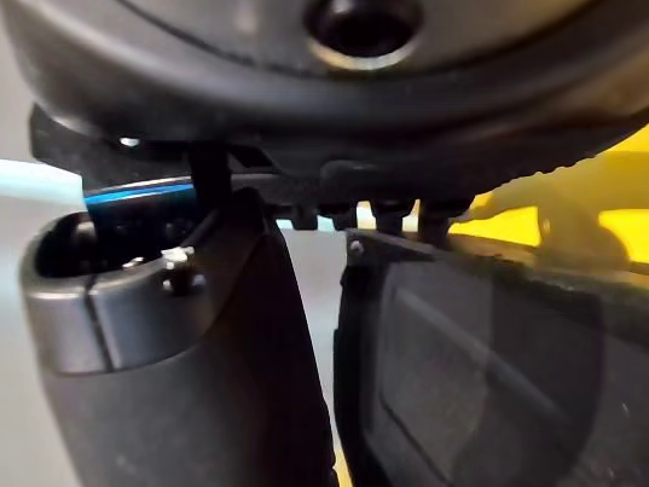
Query: How far away from the viewer does the spot at x=258, y=346 sit? No need to be exact. Reply in plain English.
Result: It's 6 centimetres away.
Query: Tell me how far into the scene the spot at x=440, y=283 sits, measured from the camera. No need to be exact. Reply in plain English.
Result: 9 centimetres from the camera.
Query: How far does the spot at x=575, y=288 lie from the point of view of this shot? No need to be exact. Reply in plain English.
Result: Looks like 6 centimetres.
Query: Need depth of the spot at x=277, y=454 from the camera. No need to be exact. Reply in plain English.
Result: About 6 centimetres from the camera.
Query: Depth to the spot at x=62, y=160, please. No need to be exact. Reply in plain English.
Result: The camera is 6 centimetres from the spot at x=62, y=160.
